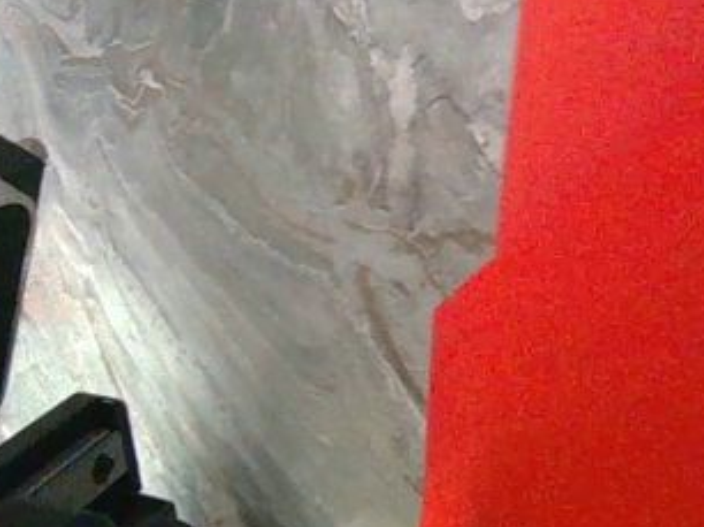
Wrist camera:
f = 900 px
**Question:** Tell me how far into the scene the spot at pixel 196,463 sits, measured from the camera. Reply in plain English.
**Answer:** Estimated at 19.5 centimetres.

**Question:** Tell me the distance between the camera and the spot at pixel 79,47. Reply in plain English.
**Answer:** It's about 21.5 centimetres away.

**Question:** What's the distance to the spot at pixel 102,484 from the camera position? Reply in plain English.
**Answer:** I'd say 17.3 centimetres.

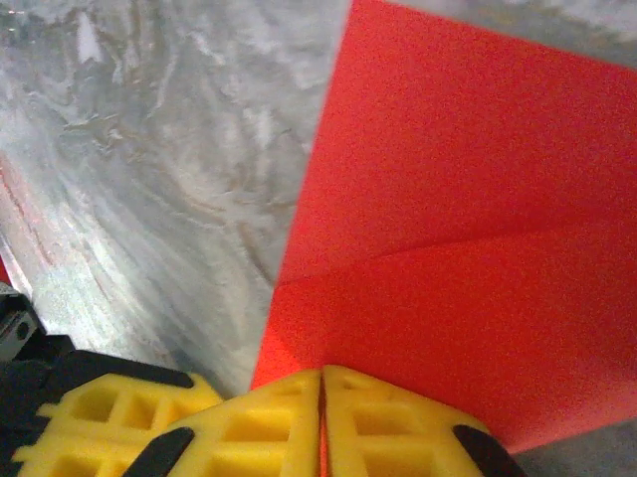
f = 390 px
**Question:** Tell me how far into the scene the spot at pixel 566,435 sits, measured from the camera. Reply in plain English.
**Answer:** Estimated at 6.1 centimetres.

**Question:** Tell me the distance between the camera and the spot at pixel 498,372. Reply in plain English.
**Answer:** It's about 6.6 centimetres away.

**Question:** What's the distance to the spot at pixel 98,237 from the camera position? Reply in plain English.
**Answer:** I'd say 18.3 centimetres.

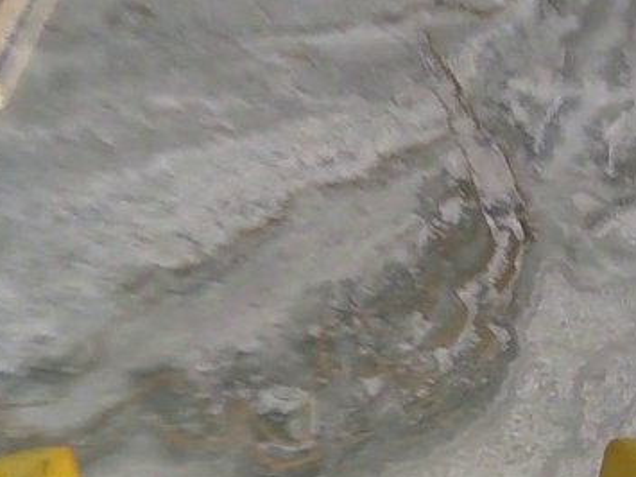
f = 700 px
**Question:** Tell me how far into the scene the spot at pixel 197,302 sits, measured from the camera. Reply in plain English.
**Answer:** Estimated at 18.7 centimetres.

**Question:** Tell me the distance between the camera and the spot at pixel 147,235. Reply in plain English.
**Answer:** It's about 19.5 centimetres away.

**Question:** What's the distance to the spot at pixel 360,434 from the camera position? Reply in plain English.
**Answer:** I'd say 17.6 centimetres.

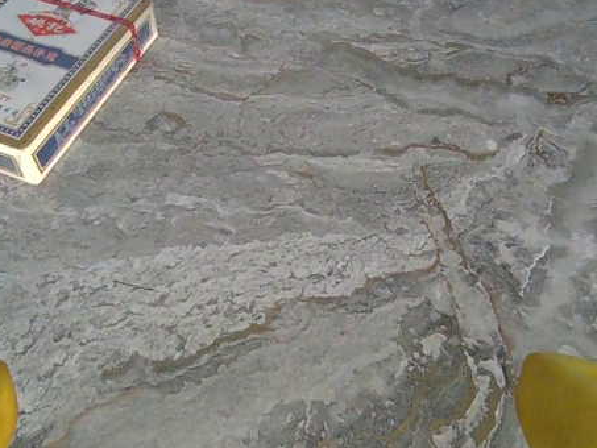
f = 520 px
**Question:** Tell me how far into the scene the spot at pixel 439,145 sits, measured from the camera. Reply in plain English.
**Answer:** Estimated at 19.8 centimetres.

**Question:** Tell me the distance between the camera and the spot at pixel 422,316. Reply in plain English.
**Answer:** It's about 16.1 centimetres away.

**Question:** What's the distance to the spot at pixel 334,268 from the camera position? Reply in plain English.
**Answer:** I'd say 16.6 centimetres.

